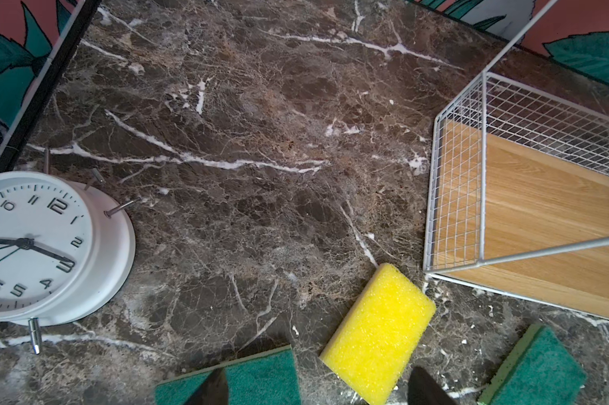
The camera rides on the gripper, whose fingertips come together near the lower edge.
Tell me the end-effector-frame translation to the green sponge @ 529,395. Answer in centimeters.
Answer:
right: 22.8 cm, down: 18.6 cm, forward: 11.5 cm
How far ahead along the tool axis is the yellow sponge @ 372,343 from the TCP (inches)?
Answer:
4.9 in
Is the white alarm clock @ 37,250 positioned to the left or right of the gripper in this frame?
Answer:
left
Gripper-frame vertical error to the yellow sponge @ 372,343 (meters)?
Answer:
down: 0.122 m
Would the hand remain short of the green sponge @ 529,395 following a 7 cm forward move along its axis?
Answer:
yes
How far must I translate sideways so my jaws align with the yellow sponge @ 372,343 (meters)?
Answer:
right: 0.058 m
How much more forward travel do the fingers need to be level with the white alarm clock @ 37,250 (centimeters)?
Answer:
11.2 cm
